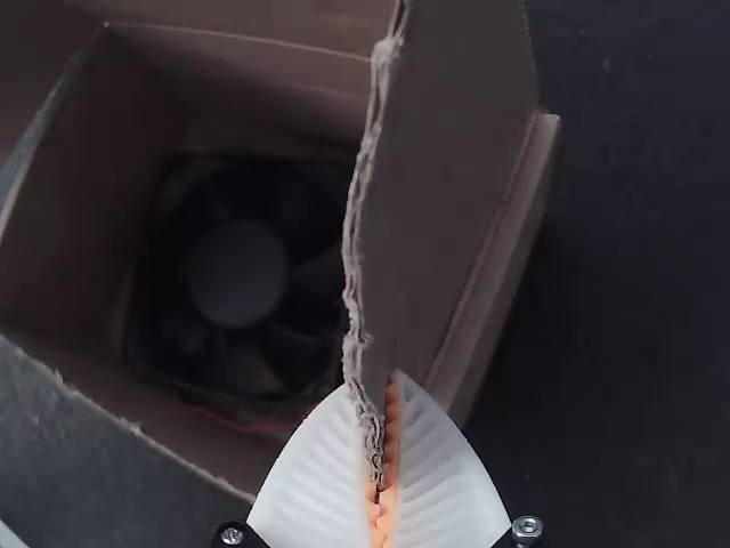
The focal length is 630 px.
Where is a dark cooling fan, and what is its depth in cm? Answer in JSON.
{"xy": [236, 316], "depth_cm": 26.9}
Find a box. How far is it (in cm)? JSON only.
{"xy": [165, 77], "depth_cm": 24.4}
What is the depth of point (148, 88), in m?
0.246
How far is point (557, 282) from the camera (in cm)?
23.9
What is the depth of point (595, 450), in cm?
23.7
